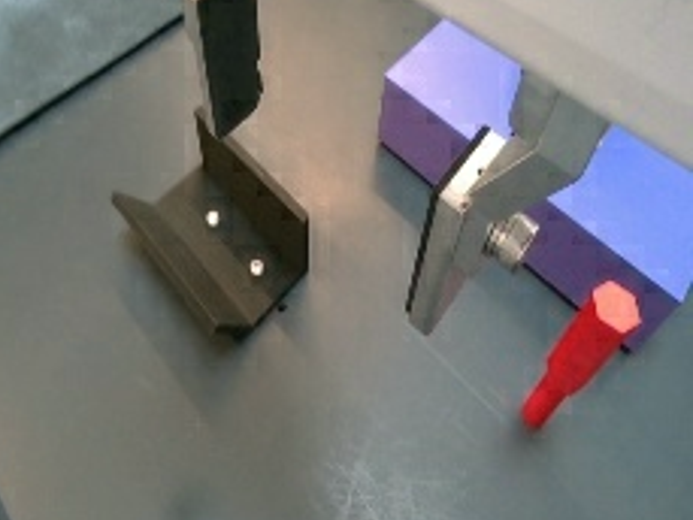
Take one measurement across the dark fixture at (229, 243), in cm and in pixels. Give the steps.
Physical size ~ 12.2 cm
Endpoints: (174, 186), (283, 299)
Apparent size = sqrt((283 - 174)**2 + (299 - 186)**2) = 157 px
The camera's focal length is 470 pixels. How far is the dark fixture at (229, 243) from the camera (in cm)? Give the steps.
Depth = focal length * physical size / apparent size = 470 * 12.2 / 157 = 36.5 cm
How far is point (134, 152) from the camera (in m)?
0.414
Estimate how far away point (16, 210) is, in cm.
38.7
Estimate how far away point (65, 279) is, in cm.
35.8
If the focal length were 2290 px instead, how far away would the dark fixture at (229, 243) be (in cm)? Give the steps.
Depth = focal length * physical size / apparent size = 2290 * 12.2 / 157 = 177.9 cm
